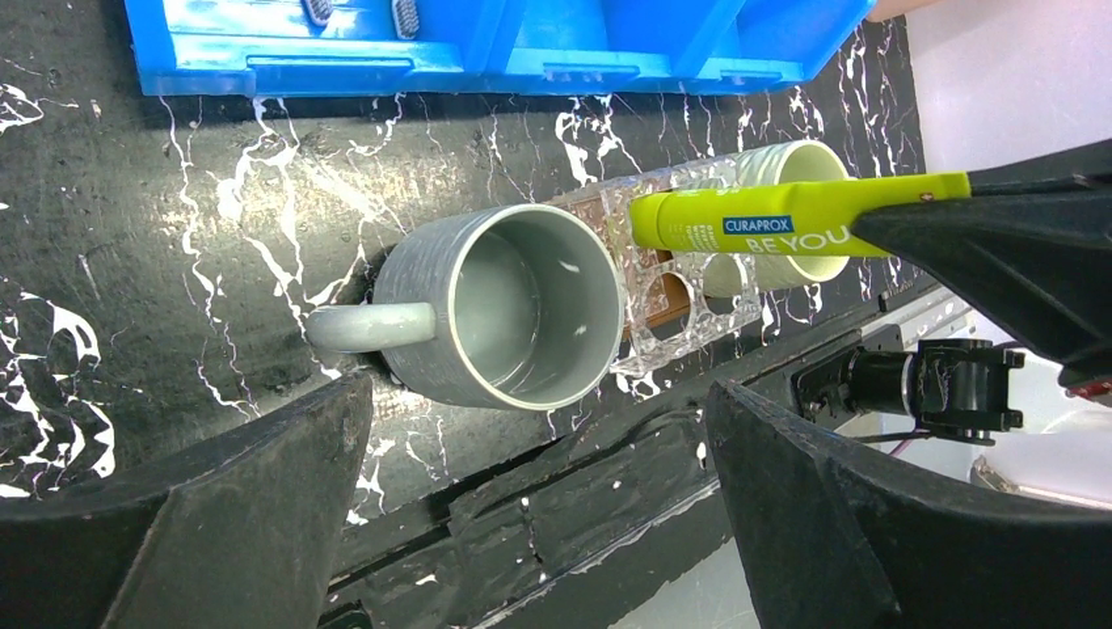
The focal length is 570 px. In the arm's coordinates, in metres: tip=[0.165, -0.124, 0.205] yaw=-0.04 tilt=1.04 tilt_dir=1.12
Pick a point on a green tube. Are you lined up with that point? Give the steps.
Green tube: at (790, 219)
Spot straight below the gripper: (342, 361)
Offset right in the image ≈ 0.123 m
Offset up in the image ≈ 0.060 m
Image right, in the arm's axes = (cos(yaw), sin(yaw)) = (cos(-0.04), sin(-0.04)) = (0.999, -0.040)
Image up, in the arm's axes = (-sin(yaw), cos(yaw)) = (0.040, 0.999)
Move = offset right × image right + offset up × image up = 0.123 × (0.999, -0.040) + 0.060 × (0.040, 0.999) = (0.125, 0.055) m
Goal = tip + move = (0.165, -0.124) + (0.125, 0.055) = (0.290, -0.069) m
Length of the move = √(0.125² + 0.055²) = 0.137 m
Lined up (within 0.02 m)? 0.137 ≥ 0.02, so no
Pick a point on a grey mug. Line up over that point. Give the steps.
Grey mug: at (492, 320)
Spot straight below the gripper: (342, 361)
Offset right in the image ≈ 0.074 m
Offset up in the image ≈ 0.023 m
Image right, in the arm's axes = (cos(yaw), sin(yaw)) = (cos(-0.04), sin(-0.04)) = (0.999, -0.040)
Image up, in the arm's axes = (-sin(yaw), cos(yaw)) = (0.040, 0.999)
Move = offset right × image right + offset up × image up = 0.074 × (0.999, -0.040) + 0.023 × (0.040, 0.999) = (0.075, 0.020) m
Goal = tip + move = (0.165, -0.124) + (0.075, 0.020) = (0.240, -0.104) m
Length of the move = √(0.075² + 0.020²) = 0.078 m
Lined up already (within 0.02 m)? 0.078 ≥ 0.02, so no
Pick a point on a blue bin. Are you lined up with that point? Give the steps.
Blue bin: at (218, 46)
Spot straight below the gripper: (342, 361)
Offset right in the image ≈ -0.067 m
Offset up in the image ≈ 0.132 m
Image right, in the arm's axes = (cos(yaw), sin(yaw)) = (cos(-0.04), sin(-0.04)) = (0.999, -0.040)
Image up, in the arm's axes = (-sin(yaw), cos(yaw)) = (0.040, 0.999)
Move = offset right × image right + offset up × image up = -0.067 × (0.999, -0.040) + 0.132 × (0.040, 0.999) = (-0.062, 0.135) m
Goal = tip + move = (0.165, -0.124) + (-0.062, 0.135) = (0.103, 0.011) m
Length of the move = √((-0.062)² + 0.135²) = 0.149 m
Lined up (within 0.02 m)? 0.149 ≥ 0.02, so no
